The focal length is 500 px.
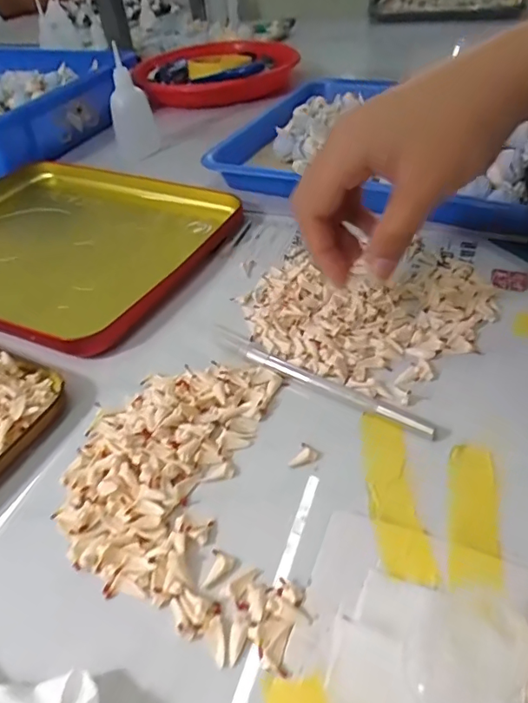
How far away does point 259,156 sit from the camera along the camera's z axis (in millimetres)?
506

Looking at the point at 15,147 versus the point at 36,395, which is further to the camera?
the point at 15,147

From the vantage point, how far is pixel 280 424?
0.26m

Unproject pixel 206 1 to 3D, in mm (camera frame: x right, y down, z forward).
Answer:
(-108, -653, 941)

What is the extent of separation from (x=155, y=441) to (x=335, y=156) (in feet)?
0.54

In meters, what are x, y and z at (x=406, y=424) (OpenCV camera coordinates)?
(0.070, 0.036, 0.248)

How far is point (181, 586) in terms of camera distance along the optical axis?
0.652 ft

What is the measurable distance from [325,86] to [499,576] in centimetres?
53.0

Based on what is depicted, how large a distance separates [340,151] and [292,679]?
22.0 centimetres

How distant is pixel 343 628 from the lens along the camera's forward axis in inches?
7.20

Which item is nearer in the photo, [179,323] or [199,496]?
[199,496]

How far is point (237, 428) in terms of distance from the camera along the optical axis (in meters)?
0.26

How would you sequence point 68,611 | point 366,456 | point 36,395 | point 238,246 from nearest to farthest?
point 68,611
point 366,456
point 36,395
point 238,246

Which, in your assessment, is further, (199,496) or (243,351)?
(243,351)

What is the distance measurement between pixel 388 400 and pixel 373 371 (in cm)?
2.2

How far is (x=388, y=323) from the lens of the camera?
299 millimetres

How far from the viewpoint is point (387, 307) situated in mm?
314

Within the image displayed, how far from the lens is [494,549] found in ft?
0.66

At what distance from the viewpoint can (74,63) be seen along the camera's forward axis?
0.63 metres

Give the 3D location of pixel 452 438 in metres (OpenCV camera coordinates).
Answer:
(0.090, 0.042, 0.243)

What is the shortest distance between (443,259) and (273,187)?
0.16 meters

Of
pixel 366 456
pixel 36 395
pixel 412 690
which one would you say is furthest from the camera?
pixel 36 395

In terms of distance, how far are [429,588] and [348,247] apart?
0.18m
